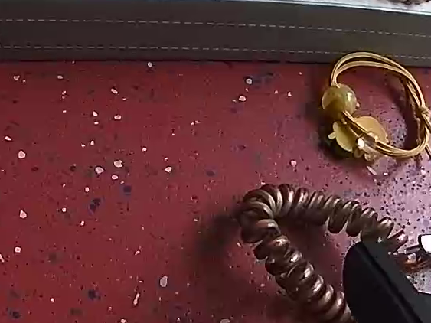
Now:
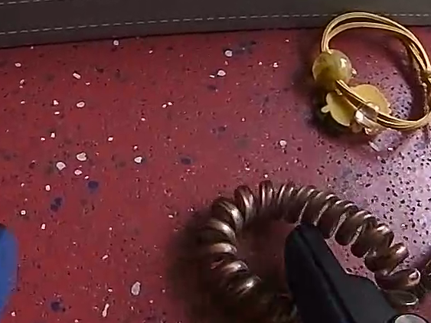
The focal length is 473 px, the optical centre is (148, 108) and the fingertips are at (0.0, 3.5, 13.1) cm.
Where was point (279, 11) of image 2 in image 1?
[295, 47]
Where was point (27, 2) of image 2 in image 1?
[72, 21]
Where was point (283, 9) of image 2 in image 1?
[298, 45]
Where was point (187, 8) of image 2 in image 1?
[214, 38]
